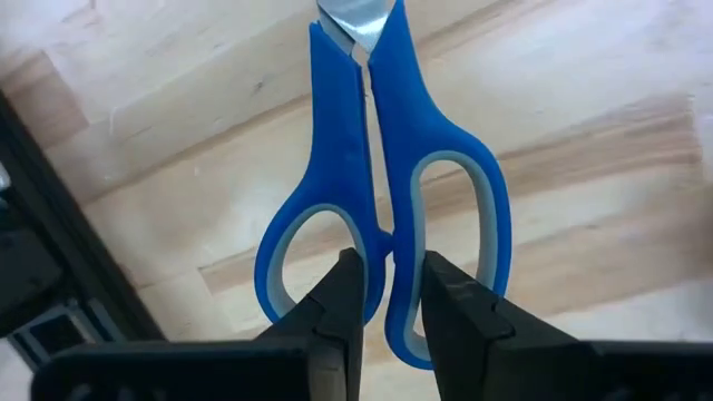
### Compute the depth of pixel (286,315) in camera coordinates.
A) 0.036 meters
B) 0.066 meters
B

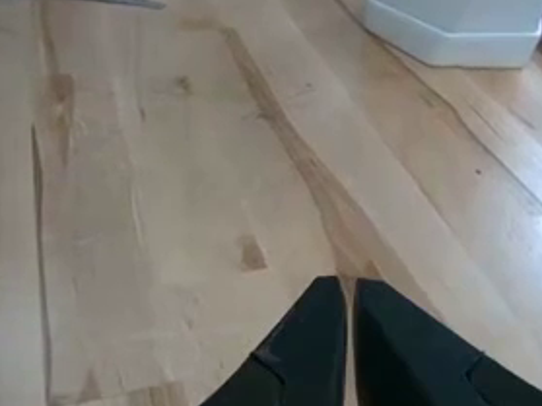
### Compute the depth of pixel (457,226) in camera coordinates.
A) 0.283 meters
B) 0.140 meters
A

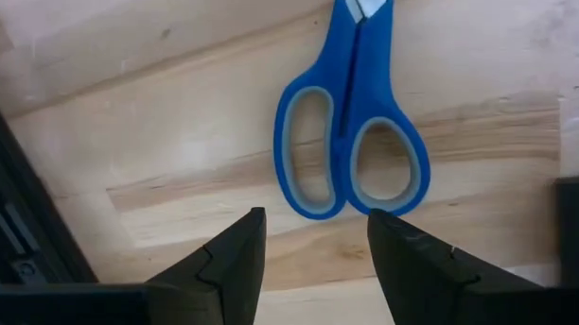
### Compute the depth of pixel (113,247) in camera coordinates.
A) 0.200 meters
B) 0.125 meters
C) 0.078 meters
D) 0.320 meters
A

